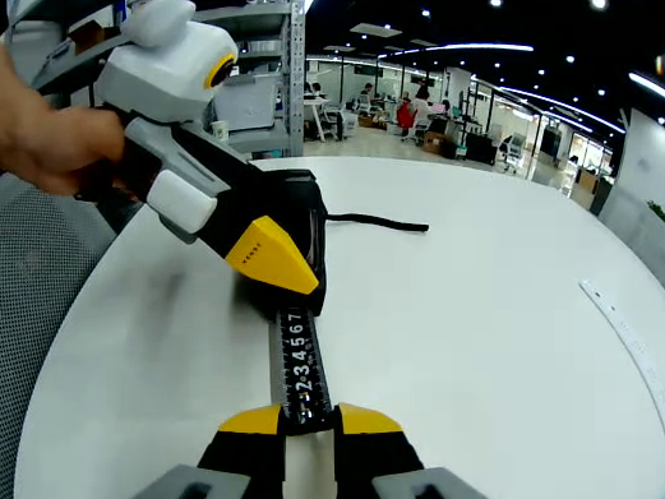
depth check: the surface at (x=489, y=162) beyond the case seen at (x=305, y=208)? (Y/N) -> Y.
Farther one, the surface at (x=437, y=112) or the surface at (x=166, y=68)? -> The surface at (x=437, y=112) is farther.
Need to know the nearer one: the surface at (x=104, y=363) or the surface at (x=525, y=213). -> That's the surface at (x=104, y=363).
Quick check: how far is the case seen at (x=305, y=208) from the surface at (x=174, y=273) (cm)? -> Close to 14.4 centimetres.
